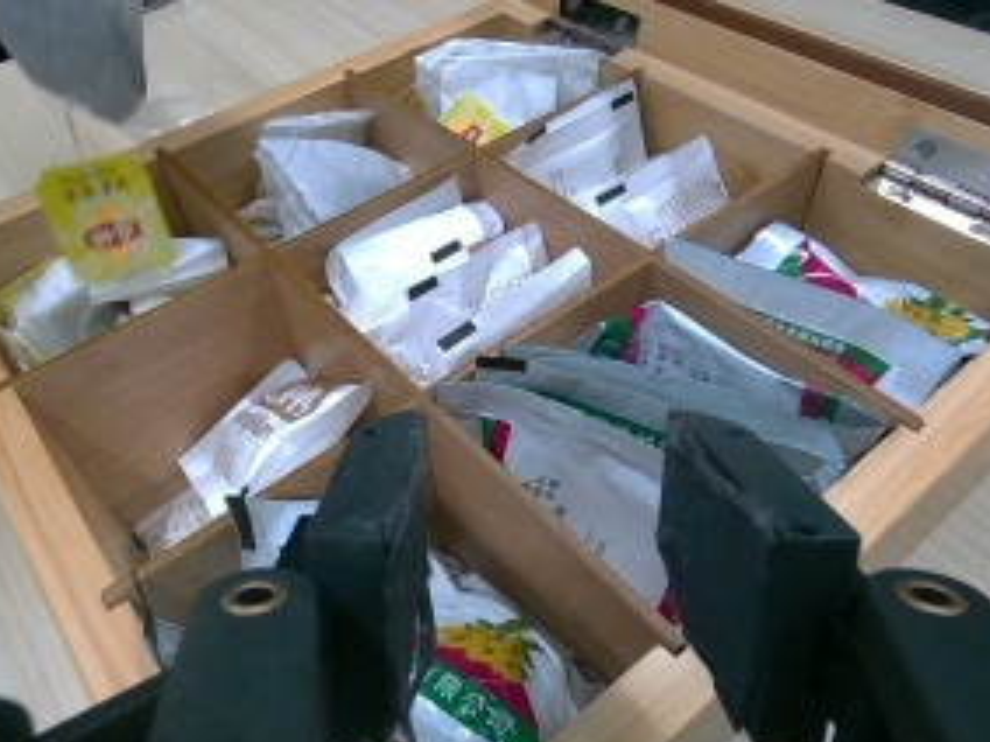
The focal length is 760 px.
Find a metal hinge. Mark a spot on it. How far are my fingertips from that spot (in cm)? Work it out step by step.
Where the fingertips would meet: pixel (538, 463), depth ≈ 11.2 cm
Metal hinge: pixel (956, 183), depth ≈ 19.9 cm
Forward = object depth - fingertip depth = 19.9 - 11.2 = 8.7 cm
Right of the fingertips ≈ 11.7 cm
Down from the fingertips ≈ -6.9 cm
Straight-line distance = √(forward² + right² + down²) = √(8.7² + 11.7² + (-6.9)²) = 16.1 cm
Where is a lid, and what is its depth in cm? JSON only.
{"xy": [883, 71], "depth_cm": 20.7}
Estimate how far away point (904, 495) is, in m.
0.14
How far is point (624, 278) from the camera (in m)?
0.18
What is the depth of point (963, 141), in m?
0.20
